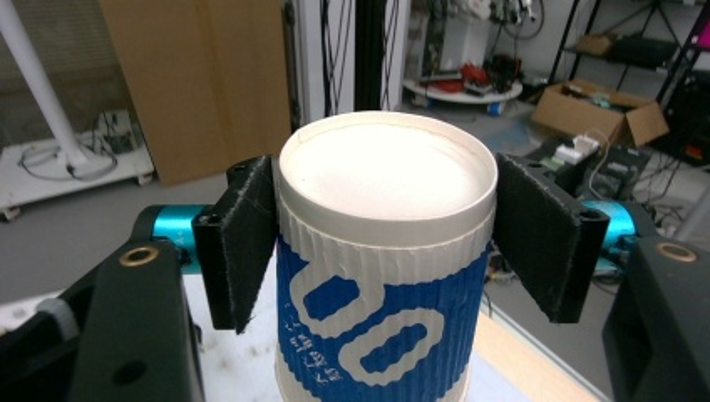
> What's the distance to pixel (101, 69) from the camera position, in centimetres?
around 224.0 centimetres
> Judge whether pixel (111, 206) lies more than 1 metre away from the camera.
yes
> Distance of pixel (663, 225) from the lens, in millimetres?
around 1623 millimetres
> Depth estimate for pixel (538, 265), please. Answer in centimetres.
around 8.5 centimetres
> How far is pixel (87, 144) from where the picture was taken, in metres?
around 2.027 metres
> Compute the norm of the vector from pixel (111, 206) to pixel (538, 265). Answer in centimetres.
around 204.6 centimetres
